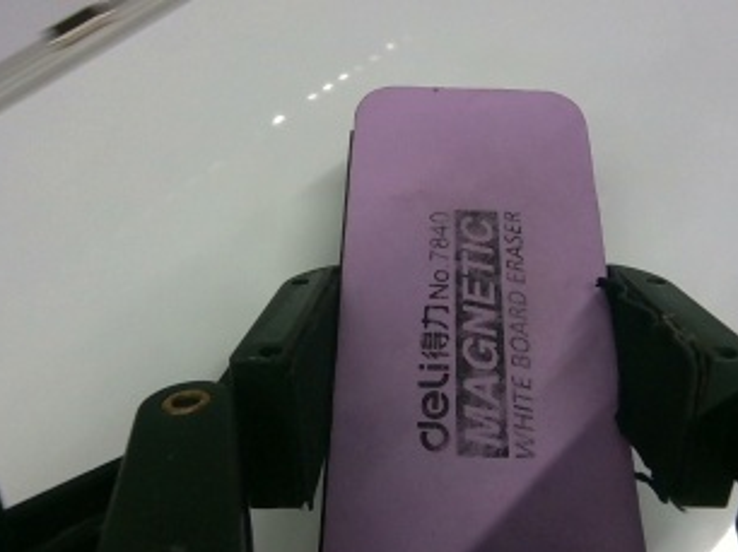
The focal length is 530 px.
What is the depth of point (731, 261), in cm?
13.0
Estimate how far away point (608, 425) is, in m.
0.081
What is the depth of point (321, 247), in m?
0.136
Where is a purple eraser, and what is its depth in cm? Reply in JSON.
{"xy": [481, 483], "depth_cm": 7.7}
